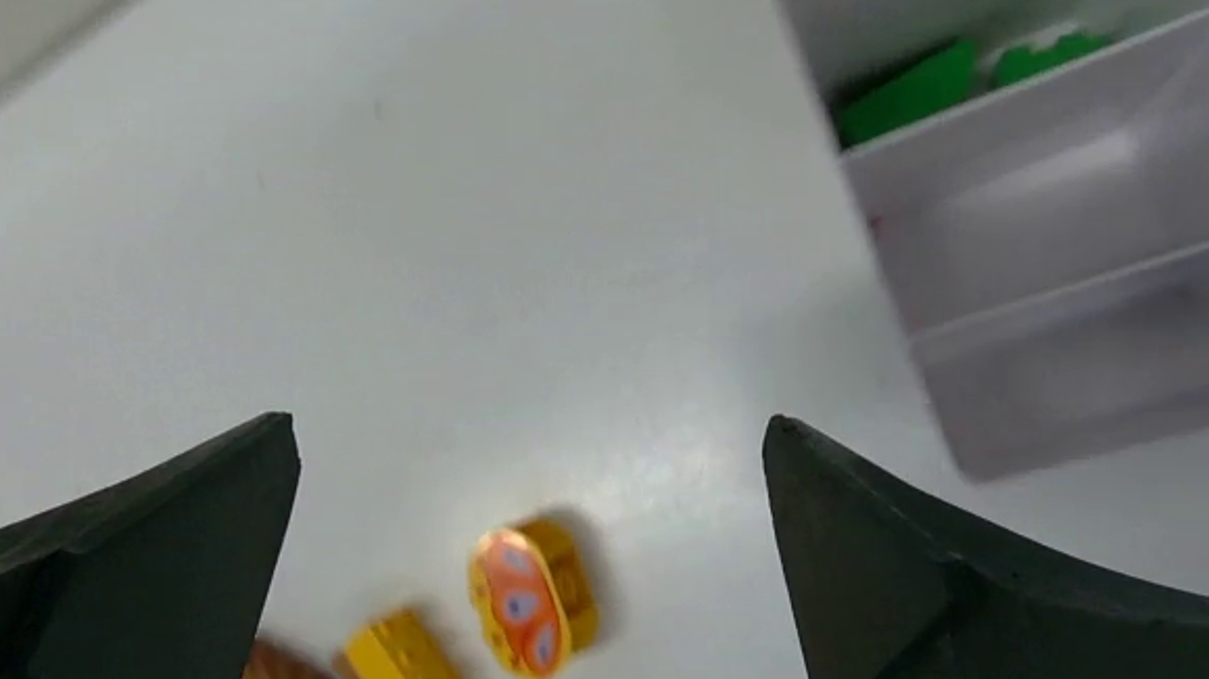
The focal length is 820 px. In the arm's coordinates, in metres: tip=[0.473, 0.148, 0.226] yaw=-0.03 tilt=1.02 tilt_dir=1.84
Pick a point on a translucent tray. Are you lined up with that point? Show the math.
Translucent tray: pixel (1042, 283)
Spot straight below the gripper: (767, 413)
Offset right in the image ~ 0.100 m
Offset up in the image ~ 0.047 m
Image right, in the arm's axes = (cos(yaw), sin(yaw)) = (cos(-0.03), sin(-0.03)) = (1.000, -0.030)
Image up, in the arm's axes = (-sin(yaw), cos(yaw)) = (0.030, 1.000)
Move = offset right * image right + offset up * image up = 0.100 * (1.000, -0.030) + 0.047 * (0.030, 1.000) = (0.101, 0.044) m
New position = tip + move = (0.473, 0.148) + (0.101, 0.044) = (0.574, 0.192) m
Distance to move = sqrt(0.101**2 + 0.044**2) = 0.110 m
Lined up (within 0.02 m)? 0.110 >= 0.02, so no
